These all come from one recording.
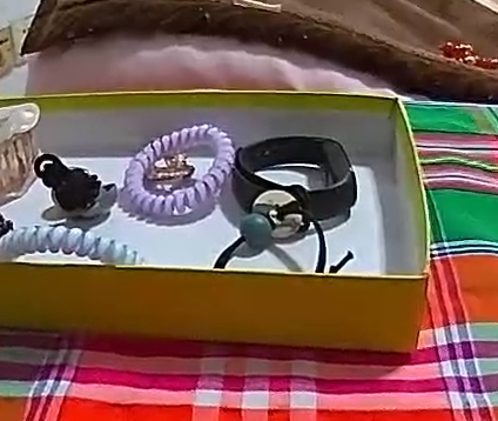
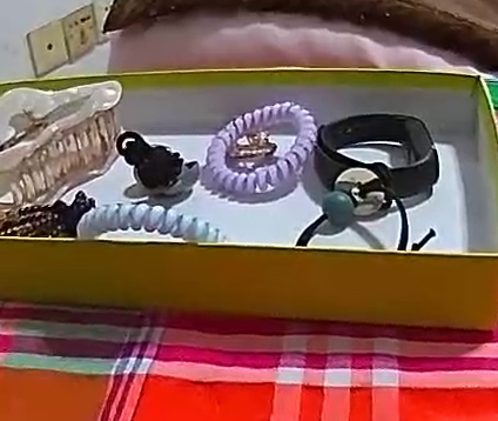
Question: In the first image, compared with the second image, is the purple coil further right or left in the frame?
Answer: Left

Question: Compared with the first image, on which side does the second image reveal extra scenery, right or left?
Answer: Left

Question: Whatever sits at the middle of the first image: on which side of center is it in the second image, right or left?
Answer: Right

